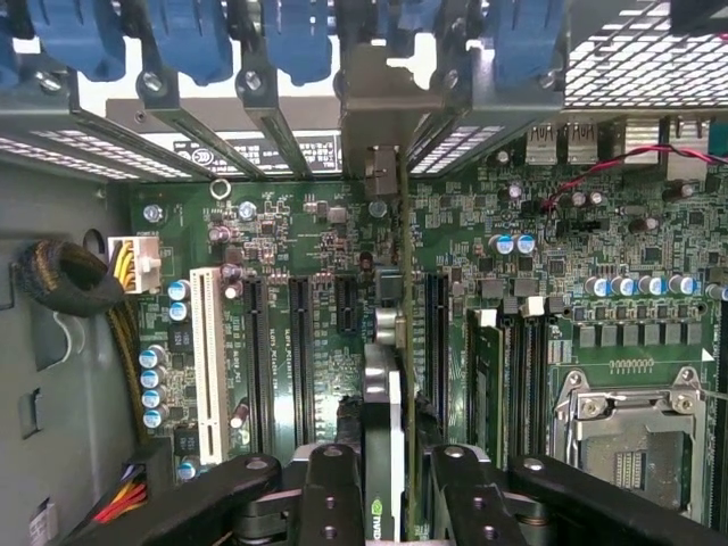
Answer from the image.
Between the RAM seen at (487, 377) and the blue clips seen at (296, 40), what's the distance? (in mm) Roughly is fine.

152 millimetres

Between the motherboard seen at (319, 284) and the little capacitors seen at (152, 381), what's the distance? (in mm) Roughly is fine.

85 millimetres

Between the CPU socket seen at (625, 427) and the surface at (387, 422), what's the distance? (in mm) Roughly is fine.

144 millimetres

